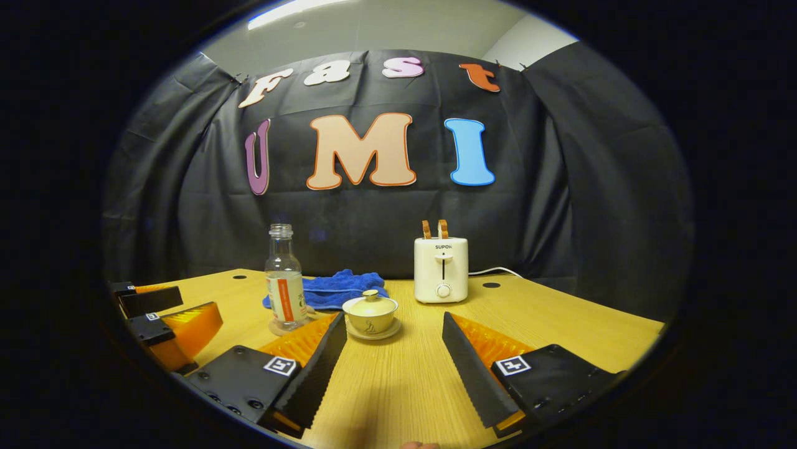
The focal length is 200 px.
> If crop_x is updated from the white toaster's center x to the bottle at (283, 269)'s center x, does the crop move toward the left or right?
left
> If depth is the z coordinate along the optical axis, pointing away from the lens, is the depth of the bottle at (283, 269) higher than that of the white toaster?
no
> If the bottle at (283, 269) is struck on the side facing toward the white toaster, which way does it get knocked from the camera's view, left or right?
left
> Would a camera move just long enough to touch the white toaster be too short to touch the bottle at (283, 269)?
no
